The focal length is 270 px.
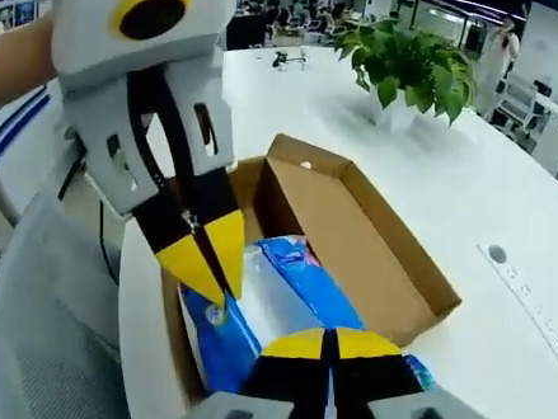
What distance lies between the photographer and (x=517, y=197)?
1.501ft

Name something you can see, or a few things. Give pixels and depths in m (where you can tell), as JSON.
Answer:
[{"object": "box", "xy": [361, 241], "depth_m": 0.331}, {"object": "round port", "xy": [497, 255], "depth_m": 0.344}, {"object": "grey mesh chair", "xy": [43, 394]}, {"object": "pack", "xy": [292, 293], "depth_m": 0.143}, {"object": "potted plant", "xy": [412, 64], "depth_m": 0.486}]

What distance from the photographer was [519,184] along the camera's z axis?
496 millimetres

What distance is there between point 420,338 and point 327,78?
39.77 inches

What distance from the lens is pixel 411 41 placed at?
1.496 feet

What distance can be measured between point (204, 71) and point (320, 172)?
347 mm

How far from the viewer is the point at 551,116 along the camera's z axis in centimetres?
152.7

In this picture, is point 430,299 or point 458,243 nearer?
point 430,299

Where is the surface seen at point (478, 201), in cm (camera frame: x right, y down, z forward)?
(41.4, -1.9, 44.8)

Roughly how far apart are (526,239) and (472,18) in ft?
20.540

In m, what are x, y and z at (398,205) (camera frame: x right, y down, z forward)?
(0.211, -0.008, 0.442)

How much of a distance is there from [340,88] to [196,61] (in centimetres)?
90.3

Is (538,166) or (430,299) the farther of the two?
(538,166)

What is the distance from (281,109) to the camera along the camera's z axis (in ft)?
2.390

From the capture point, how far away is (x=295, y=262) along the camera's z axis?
0.519 feet

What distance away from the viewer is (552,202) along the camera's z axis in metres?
0.444

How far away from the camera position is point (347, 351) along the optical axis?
82mm

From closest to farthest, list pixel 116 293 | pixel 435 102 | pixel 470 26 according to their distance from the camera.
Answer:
1. pixel 116 293
2. pixel 435 102
3. pixel 470 26
